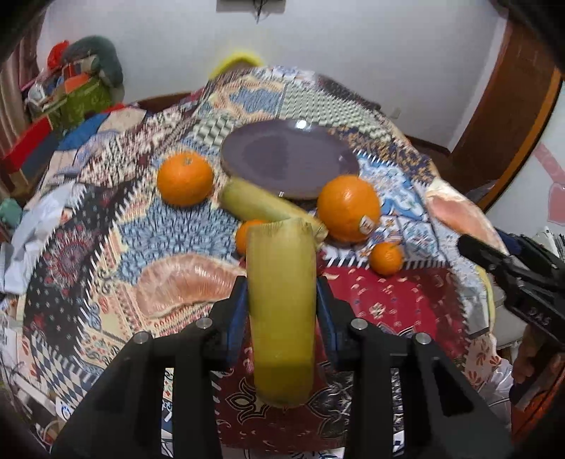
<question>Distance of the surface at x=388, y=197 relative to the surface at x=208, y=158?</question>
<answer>25.2 centimetres</answer>
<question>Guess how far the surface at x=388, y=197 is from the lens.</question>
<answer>26.7 centimetres</answer>
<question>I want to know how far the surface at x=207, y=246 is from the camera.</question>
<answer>19.3 centimetres</answer>
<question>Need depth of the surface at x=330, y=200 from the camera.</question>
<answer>19.3 centimetres</answer>
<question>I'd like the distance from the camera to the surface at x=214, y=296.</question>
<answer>15.0 centimetres</answer>
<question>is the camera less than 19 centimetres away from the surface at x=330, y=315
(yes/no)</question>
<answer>yes</answer>
